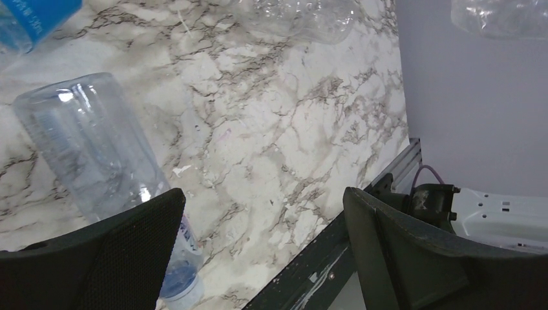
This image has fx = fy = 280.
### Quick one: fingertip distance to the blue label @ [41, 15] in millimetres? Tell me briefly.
146 millimeters.

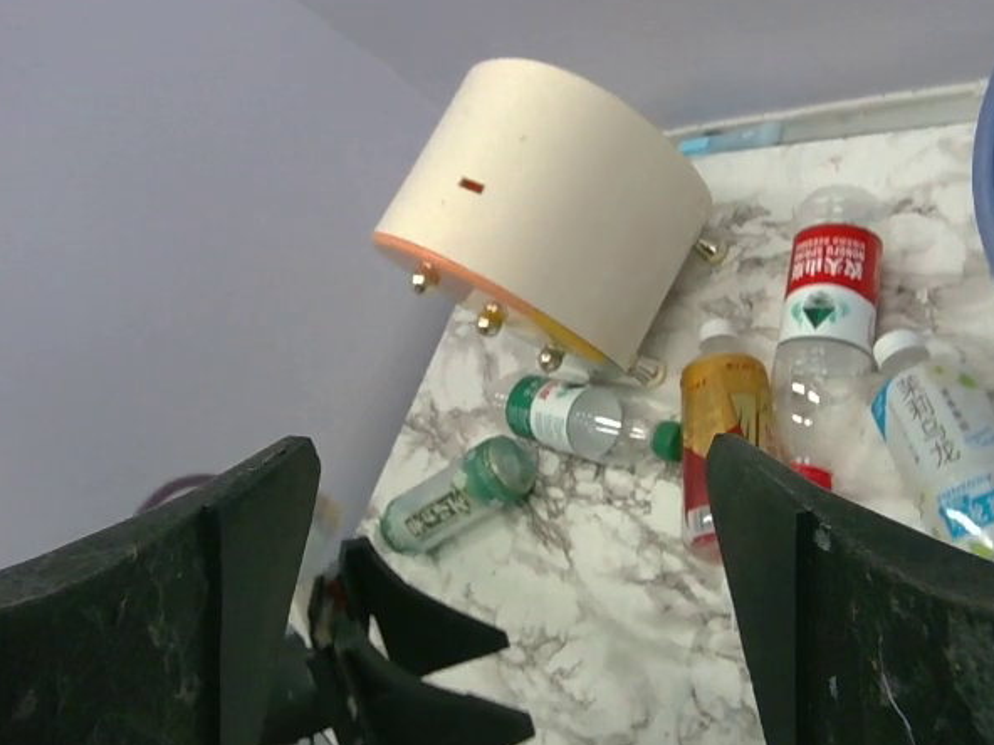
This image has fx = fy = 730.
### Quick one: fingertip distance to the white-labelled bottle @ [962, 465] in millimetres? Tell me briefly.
332 millimeters.

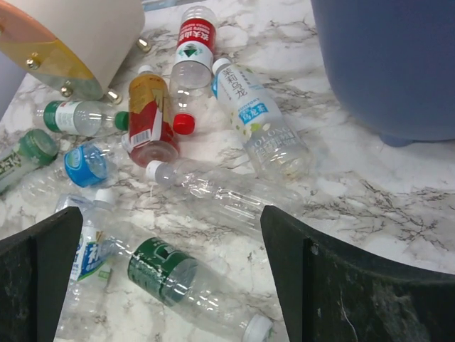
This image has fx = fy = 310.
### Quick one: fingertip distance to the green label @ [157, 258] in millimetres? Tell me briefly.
215 millimeters.

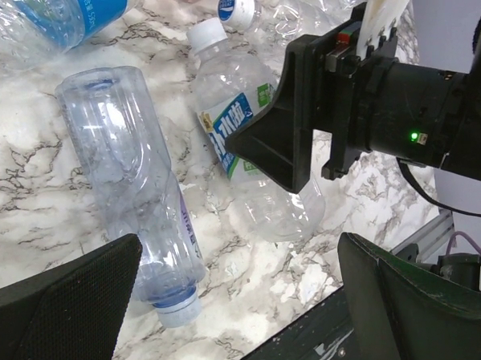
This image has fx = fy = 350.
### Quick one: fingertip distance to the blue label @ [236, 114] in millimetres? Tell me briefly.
149 millimeters.

